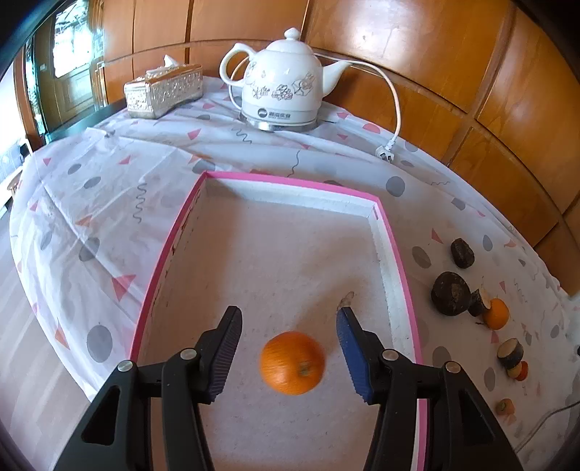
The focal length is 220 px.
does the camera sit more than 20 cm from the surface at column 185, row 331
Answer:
no
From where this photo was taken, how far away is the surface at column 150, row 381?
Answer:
2.4 in
